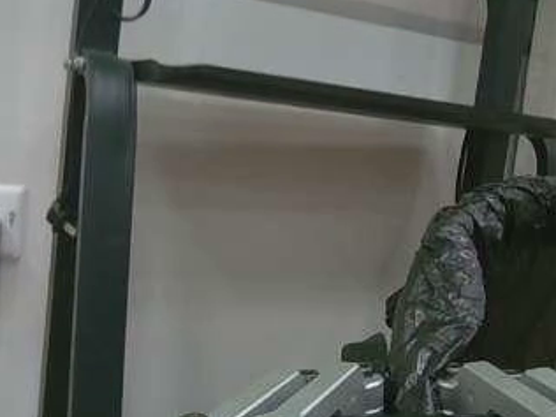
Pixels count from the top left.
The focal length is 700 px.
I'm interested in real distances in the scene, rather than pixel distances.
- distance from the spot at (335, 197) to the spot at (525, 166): 28 centimeters.
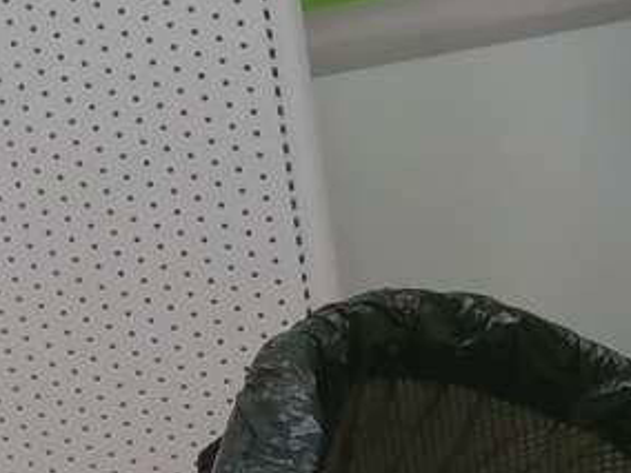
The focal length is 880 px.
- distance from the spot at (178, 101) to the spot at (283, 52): 8 centimeters.
